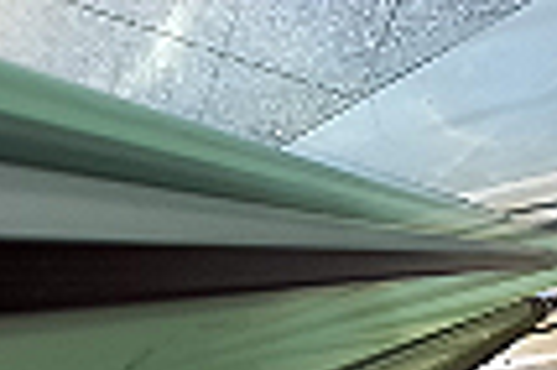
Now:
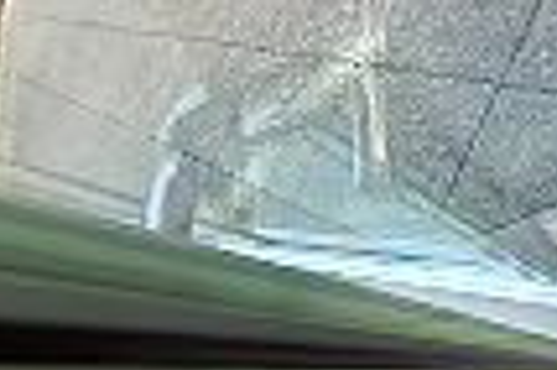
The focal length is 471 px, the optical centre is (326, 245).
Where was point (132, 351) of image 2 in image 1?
moved
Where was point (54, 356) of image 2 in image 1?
moved
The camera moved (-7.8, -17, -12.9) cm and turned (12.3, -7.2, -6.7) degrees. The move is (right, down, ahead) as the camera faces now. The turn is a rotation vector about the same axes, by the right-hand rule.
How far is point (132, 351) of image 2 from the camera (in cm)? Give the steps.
Same point in image 1: it moved, so can't triangulate
Estimated depth ~ 15.6 cm
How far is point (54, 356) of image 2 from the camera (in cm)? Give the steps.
Same point in image 1: it moved, so can't triangulate
Estimated depth ~ 13.8 cm
